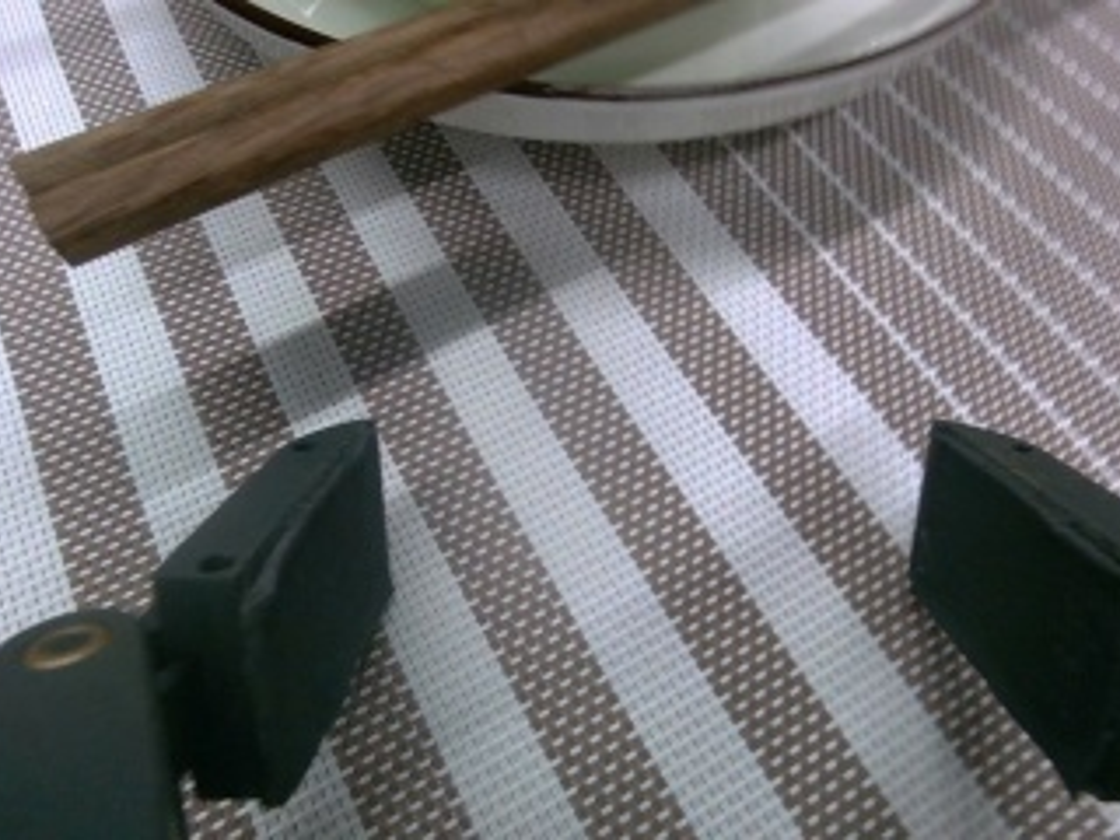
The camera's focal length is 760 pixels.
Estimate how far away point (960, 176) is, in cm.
14.1
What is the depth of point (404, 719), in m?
0.10
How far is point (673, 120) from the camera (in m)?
0.11
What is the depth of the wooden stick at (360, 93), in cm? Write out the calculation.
Real size ≈ 1.2 cm
Edges: (343, 44), (376, 137)
Size in the image = √((376 - 343)² + (137 - 44)²) = 99 px
Depth = focal length · real size / size in the image = 760 · 1.2 / 99 = 9.2 cm
